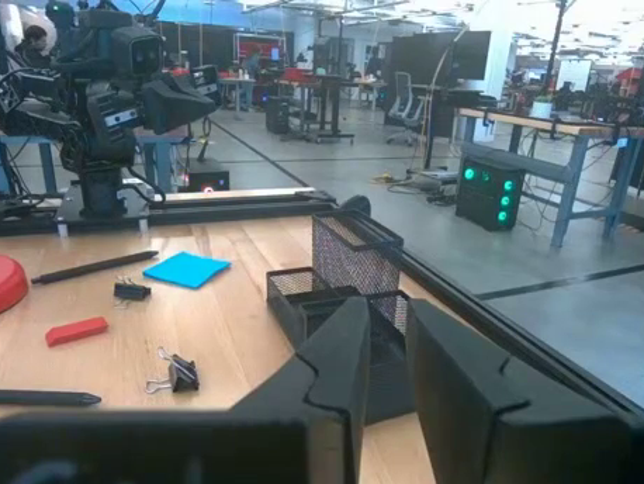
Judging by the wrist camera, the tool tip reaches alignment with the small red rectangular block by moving down.
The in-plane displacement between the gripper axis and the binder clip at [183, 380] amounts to 14.0 cm left and 16.9 cm down.
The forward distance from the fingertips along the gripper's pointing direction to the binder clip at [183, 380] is 20.8 cm.
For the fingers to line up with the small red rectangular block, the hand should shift 26.5 cm left.
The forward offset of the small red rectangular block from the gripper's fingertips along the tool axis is 26.6 cm.
